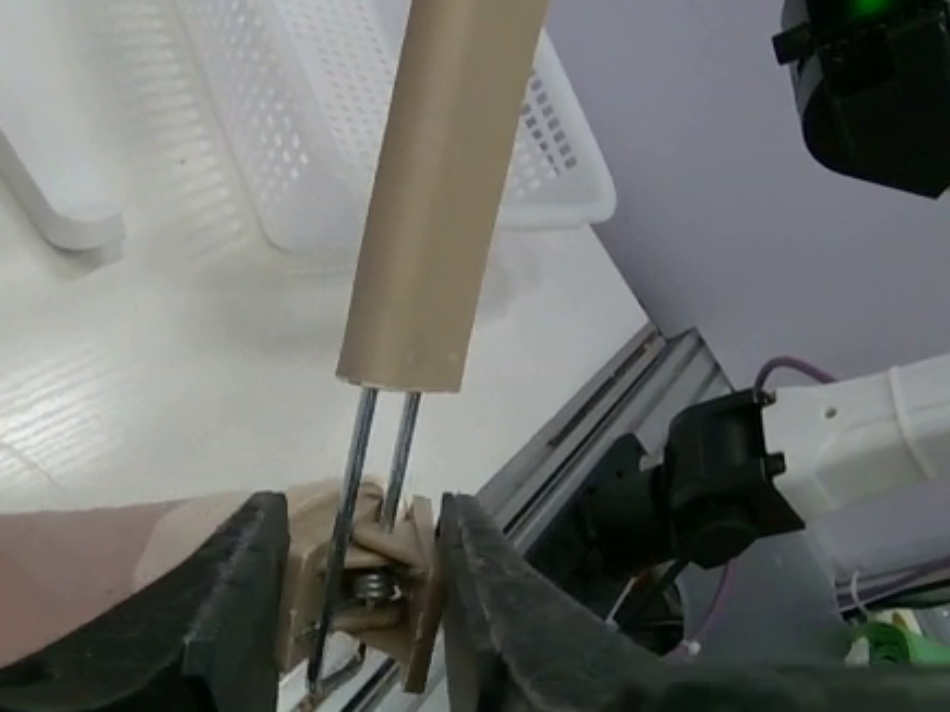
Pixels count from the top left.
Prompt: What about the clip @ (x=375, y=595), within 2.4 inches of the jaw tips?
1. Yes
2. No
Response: 1

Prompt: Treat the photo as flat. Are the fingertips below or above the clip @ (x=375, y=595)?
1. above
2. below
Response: 1

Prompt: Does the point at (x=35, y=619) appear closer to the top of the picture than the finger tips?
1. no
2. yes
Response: 1

